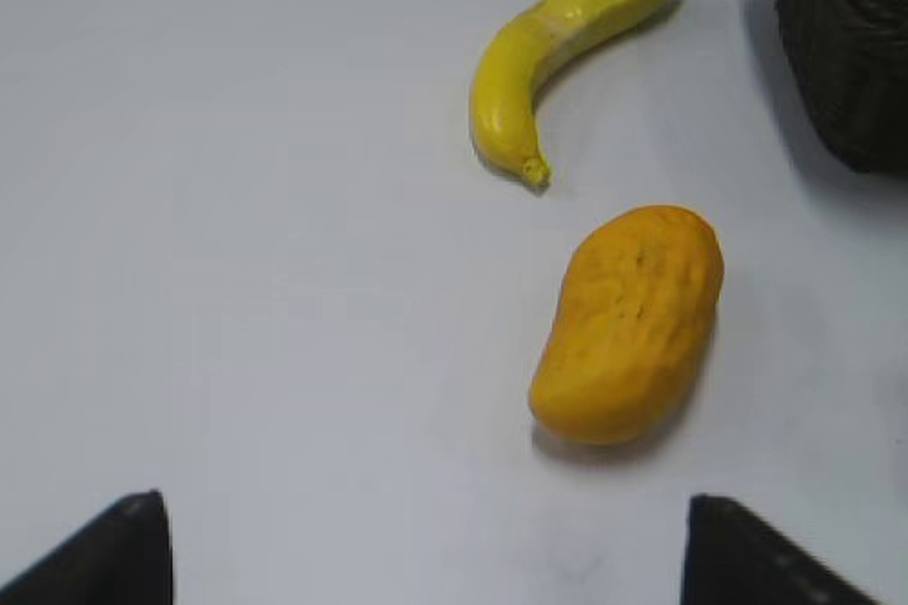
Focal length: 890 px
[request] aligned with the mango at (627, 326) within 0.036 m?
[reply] No.
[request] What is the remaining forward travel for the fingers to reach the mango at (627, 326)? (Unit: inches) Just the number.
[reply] 8
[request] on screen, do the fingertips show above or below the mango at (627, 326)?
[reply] Below.
